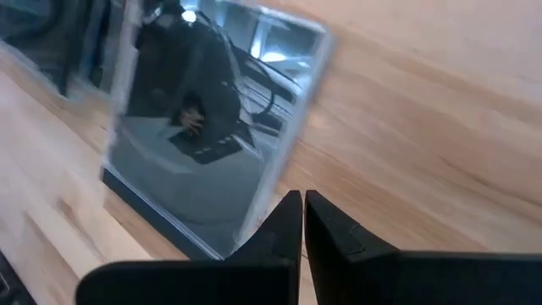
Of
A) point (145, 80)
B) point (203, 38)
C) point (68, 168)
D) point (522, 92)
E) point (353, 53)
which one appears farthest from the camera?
point (68, 168)

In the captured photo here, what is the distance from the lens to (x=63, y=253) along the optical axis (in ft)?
0.849

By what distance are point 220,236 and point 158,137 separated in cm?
7.5

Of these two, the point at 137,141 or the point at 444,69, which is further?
the point at 137,141

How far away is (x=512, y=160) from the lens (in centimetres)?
9.4

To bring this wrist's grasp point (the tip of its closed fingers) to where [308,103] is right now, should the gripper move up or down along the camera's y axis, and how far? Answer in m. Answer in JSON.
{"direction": "up", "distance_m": 0.042}

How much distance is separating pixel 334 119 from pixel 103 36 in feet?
0.580

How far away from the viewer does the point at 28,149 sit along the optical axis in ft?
0.886

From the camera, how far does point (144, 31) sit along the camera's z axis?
0.173 meters

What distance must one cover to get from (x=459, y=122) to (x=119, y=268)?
0.369ft

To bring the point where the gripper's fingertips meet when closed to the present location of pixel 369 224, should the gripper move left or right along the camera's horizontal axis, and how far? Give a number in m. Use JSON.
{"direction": "right", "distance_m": 0.030}

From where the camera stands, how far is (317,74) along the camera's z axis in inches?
4.88

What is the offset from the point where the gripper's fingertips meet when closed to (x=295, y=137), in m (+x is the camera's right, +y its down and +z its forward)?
(-0.001, -0.026, 0.023)

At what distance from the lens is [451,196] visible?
0.104m

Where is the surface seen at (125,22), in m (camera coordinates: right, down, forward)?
(-0.100, -0.087, 0.180)

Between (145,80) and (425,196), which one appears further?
(145,80)

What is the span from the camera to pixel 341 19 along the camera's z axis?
11.6cm

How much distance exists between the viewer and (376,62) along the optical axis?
112mm

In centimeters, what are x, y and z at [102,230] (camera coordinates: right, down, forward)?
(-14.2, 6.3, 22.2)

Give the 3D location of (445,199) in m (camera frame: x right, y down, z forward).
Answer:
(0.065, 0.018, 0.105)

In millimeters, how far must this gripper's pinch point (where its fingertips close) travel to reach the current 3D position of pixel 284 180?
30

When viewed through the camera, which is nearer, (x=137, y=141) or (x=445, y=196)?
(x=445, y=196)

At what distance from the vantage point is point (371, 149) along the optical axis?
0.381ft

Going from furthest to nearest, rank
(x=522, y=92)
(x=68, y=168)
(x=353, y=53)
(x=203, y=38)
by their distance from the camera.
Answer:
(x=68, y=168) > (x=203, y=38) > (x=353, y=53) > (x=522, y=92)

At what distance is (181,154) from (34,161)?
0.203 metres

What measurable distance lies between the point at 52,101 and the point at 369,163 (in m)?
0.270

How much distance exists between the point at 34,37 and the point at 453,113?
0.297 metres
